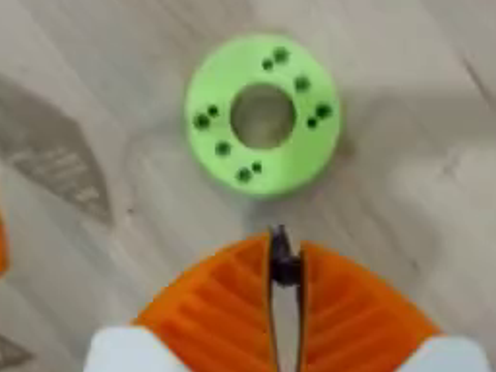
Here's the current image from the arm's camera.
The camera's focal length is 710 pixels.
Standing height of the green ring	0.02 m
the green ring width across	0.09 m
